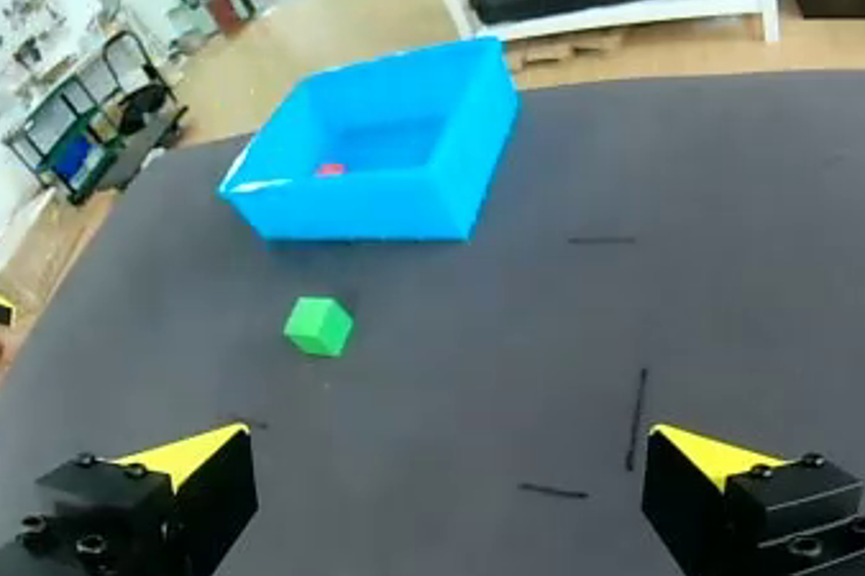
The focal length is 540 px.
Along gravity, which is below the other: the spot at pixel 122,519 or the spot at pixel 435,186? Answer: the spot at pixel 435,186
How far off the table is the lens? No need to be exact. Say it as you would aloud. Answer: ten inches
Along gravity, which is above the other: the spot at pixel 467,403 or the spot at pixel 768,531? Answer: the spot at pixel 768,531
